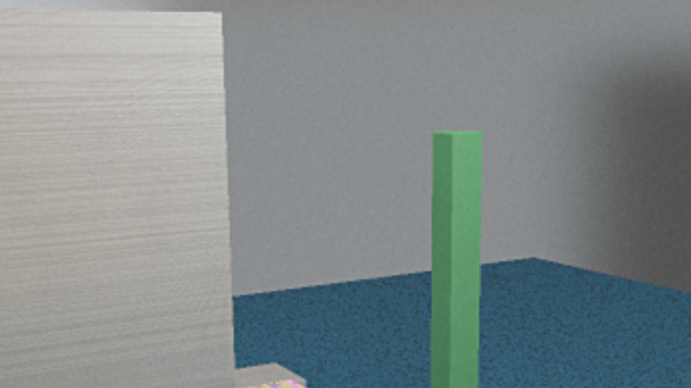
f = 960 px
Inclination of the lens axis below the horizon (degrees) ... 7 degrees
